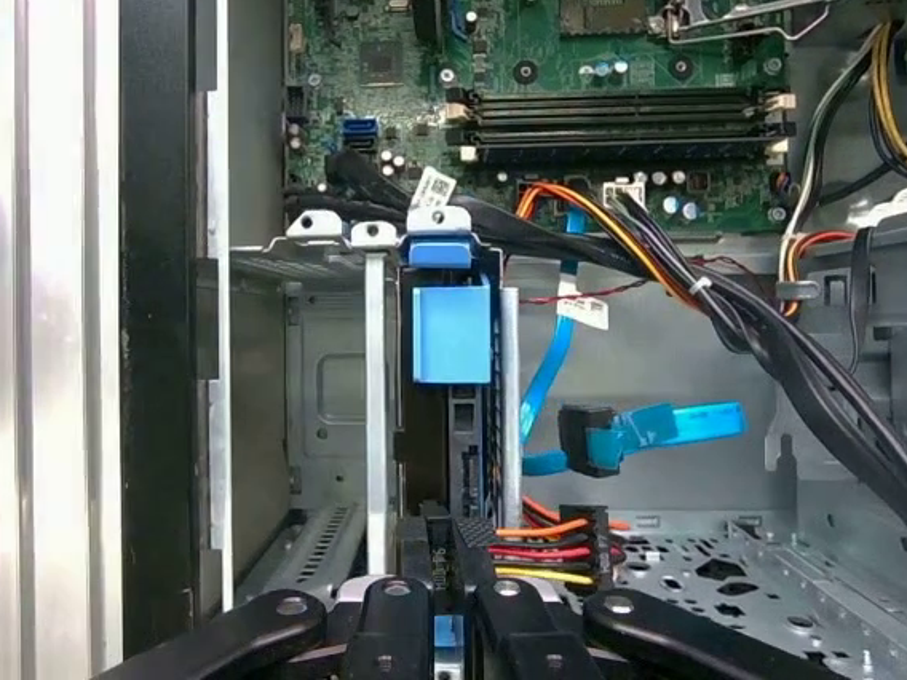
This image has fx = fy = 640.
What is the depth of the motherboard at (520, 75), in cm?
31.2
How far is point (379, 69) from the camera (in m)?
0.32
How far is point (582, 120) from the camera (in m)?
0.30
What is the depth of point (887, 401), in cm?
30.3
